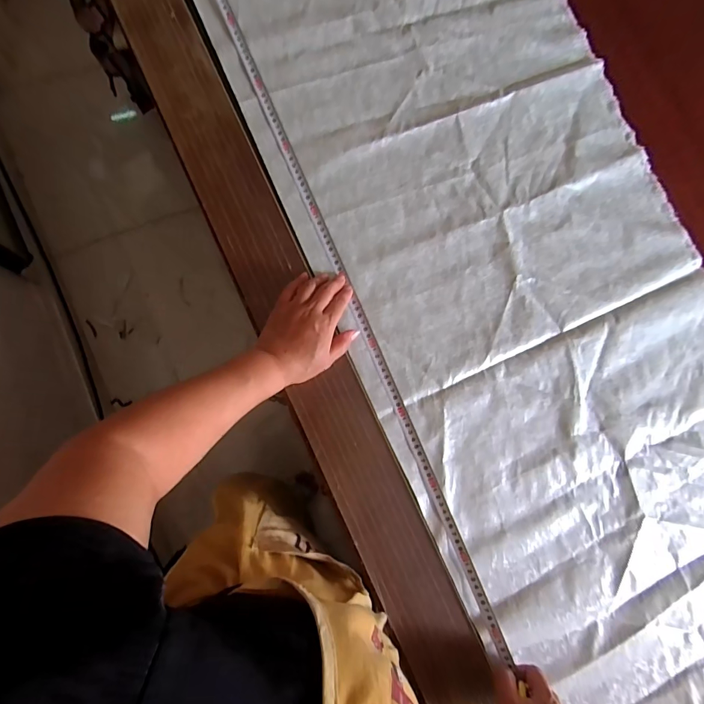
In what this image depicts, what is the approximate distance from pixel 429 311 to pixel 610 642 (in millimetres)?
489

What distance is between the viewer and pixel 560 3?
68.6 centimetres

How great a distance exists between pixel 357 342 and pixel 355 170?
0.810ft

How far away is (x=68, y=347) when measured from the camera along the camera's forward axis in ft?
3.56

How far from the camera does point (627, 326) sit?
60.6 centimetres

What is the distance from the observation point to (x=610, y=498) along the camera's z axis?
1.820ft

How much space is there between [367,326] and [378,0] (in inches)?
19.69

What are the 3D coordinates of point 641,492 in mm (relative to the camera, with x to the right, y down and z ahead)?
(396, 195, 562)

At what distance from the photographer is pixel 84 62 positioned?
169.4 cm

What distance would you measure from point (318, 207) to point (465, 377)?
0.31m

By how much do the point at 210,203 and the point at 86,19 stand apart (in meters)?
0.93

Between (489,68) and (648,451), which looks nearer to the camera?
(648,451)

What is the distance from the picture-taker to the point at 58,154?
172.0 cm

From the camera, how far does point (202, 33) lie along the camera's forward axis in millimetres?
575

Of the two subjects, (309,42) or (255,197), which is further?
(309,42)

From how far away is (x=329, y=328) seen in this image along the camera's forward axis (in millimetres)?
485

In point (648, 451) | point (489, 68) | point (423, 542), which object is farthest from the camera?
point (489, 68)

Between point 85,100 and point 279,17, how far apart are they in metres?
1.71

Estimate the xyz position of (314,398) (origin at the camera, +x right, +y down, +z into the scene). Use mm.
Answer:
(-49, 62, 512)

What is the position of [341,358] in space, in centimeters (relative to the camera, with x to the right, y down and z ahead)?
(-1.6, 1.0, 52.7)

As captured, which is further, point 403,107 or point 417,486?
point 403,107

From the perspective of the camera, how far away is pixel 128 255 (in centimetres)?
125.8

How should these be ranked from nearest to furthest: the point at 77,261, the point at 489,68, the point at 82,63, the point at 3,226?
the point at 489,68
the point at 3,226
the point at 77,261
the point at 82,63
